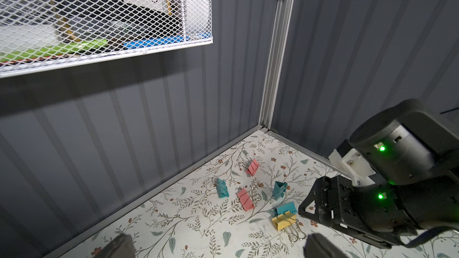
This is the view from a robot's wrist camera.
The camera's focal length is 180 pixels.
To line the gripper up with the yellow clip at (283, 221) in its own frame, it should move 0.150 m to the right and 0.248 m down.
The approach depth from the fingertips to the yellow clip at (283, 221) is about 0.224 m.
